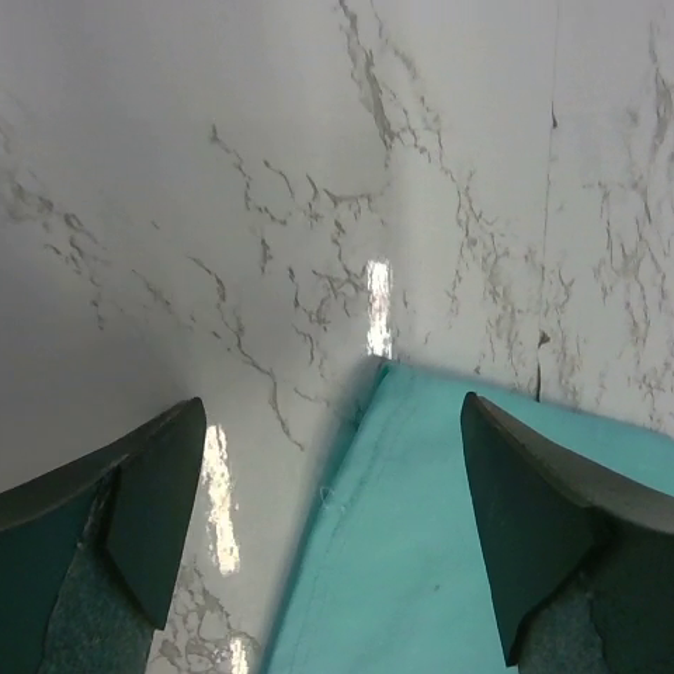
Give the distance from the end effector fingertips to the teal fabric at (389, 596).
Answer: 10 centimetres
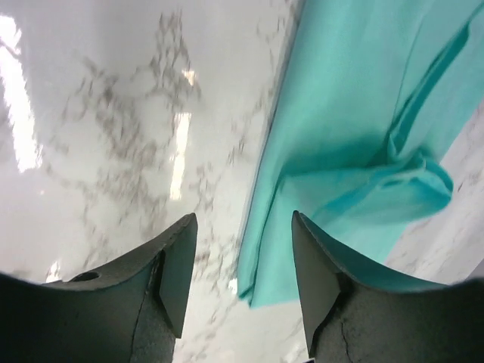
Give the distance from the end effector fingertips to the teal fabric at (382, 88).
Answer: 15 centimetres
